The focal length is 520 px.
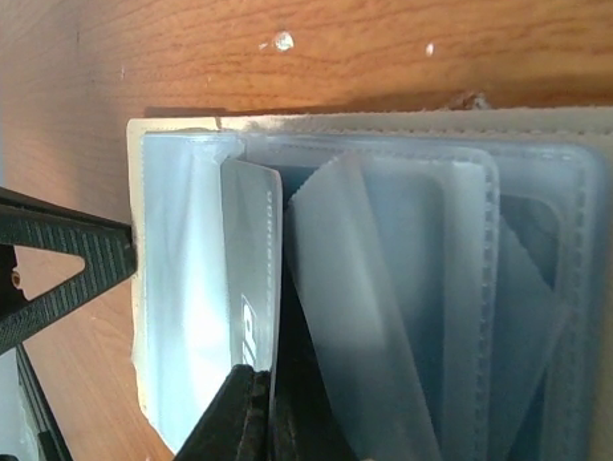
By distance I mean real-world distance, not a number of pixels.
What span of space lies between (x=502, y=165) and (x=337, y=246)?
0.031 m

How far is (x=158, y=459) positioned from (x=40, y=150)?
0.745ft

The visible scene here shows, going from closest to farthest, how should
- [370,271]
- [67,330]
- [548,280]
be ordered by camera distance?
[548,280] → [370,271] → [67,330]

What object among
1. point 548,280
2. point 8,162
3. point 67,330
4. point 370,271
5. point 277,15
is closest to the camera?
point 548,280

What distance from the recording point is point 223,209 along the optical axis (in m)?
0.125

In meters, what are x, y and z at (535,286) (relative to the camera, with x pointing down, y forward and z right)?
(0.007, 0.064, 0.027)

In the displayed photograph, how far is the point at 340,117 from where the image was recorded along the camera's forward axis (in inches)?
3.67

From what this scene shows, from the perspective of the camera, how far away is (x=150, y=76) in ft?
0.535

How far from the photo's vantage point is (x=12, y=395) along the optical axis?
64.0cm

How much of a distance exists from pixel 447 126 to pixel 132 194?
0.127 meters

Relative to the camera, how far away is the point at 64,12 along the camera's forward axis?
244mm

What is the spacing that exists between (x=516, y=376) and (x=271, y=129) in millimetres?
68

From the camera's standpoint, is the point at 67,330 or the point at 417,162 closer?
the point at 417,162

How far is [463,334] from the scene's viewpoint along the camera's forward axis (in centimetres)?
7.2

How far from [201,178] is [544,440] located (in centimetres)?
9.8

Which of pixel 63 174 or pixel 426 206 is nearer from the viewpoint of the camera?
pixel 426 206

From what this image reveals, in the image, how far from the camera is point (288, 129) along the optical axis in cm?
10.6

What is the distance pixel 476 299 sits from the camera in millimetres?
70

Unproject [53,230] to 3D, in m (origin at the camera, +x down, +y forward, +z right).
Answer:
(0.000, 0.159, -0.080)

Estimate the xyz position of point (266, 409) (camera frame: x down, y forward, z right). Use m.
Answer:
(0.026, 0.078, -0.006)

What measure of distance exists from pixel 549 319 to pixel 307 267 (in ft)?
0.135

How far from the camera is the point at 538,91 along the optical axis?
0.212 feet

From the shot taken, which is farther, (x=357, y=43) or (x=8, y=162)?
(x=8, y=162)
